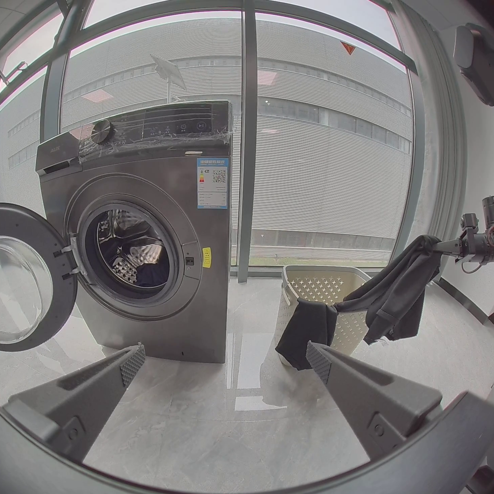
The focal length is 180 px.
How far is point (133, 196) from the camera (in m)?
0.39
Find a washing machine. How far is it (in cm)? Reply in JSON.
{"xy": [140, 243], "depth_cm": 57.5}
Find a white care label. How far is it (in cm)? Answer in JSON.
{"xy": [212, 179], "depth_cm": 35.2}
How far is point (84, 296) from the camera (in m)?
0.53
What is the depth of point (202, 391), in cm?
53.9
